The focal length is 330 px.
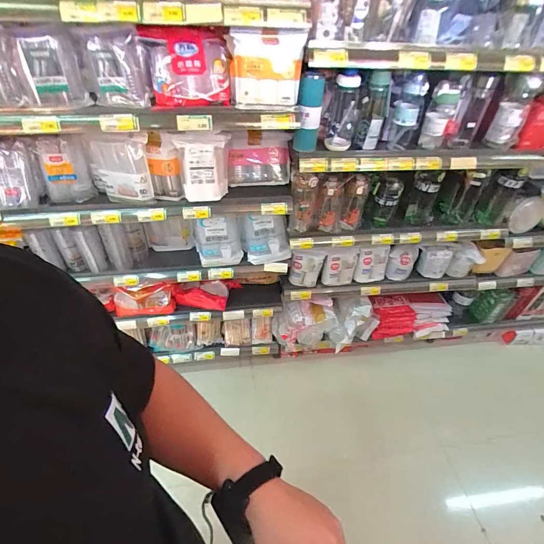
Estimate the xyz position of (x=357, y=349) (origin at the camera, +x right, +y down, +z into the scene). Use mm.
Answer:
(458, 413, 1737)

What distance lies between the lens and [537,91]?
95.7 cm

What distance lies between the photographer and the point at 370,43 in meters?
0.82

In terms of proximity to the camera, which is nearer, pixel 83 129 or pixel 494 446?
pixel 83 129

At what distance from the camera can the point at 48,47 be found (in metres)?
0.73

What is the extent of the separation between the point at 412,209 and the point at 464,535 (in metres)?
1.62

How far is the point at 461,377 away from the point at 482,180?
1.12m

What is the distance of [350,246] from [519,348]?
1.26 meters

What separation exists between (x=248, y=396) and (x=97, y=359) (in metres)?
1.42

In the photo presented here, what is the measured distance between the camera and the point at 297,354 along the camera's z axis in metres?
1.64

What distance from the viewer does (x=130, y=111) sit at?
2.739ft

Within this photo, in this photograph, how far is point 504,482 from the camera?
5.865 feet

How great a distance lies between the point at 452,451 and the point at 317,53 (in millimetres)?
1968

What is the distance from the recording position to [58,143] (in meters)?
0.87

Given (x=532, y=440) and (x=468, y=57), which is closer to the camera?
(x=468, y=57)

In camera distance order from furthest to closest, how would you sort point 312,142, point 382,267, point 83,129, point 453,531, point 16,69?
point 453,531 → point 382,267 → point 312,142 → point 83,129 → point 16,69

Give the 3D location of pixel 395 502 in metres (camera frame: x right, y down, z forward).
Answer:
(0.625, 1.165, 1.646)

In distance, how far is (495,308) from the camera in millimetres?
1616

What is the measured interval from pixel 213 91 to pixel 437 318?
4.639 feet

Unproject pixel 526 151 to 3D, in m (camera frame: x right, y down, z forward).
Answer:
(0.822, -0.390, 1.053)

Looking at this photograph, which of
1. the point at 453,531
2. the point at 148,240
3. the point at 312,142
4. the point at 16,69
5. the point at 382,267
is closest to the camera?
the point at 16,69

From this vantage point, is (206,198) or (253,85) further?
(206,198)

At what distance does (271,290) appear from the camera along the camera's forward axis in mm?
1474
